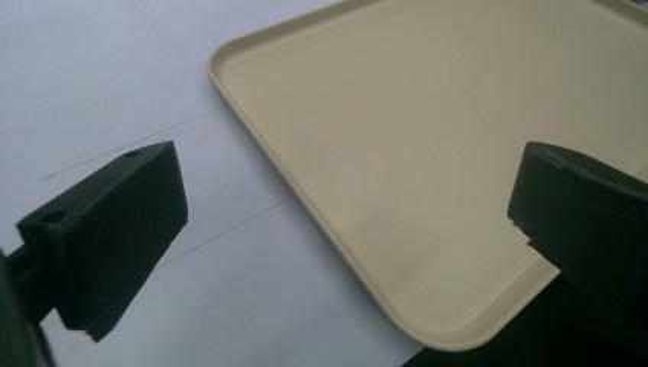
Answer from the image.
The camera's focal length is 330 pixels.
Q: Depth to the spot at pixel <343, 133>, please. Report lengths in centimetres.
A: I'd estimate 23.0 cm.
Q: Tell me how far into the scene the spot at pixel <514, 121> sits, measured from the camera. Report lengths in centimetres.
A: Roughly 24.4 cm.
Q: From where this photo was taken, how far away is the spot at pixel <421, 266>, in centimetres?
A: The camera is 18.3 cm from the spot at pixel <421, 266>.
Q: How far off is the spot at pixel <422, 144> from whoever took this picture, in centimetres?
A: I'd say 22.9 cm.
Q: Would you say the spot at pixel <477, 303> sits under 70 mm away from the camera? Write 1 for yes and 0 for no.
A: 0
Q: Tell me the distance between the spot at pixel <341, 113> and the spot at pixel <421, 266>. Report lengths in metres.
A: Best guess: 0.119 m.
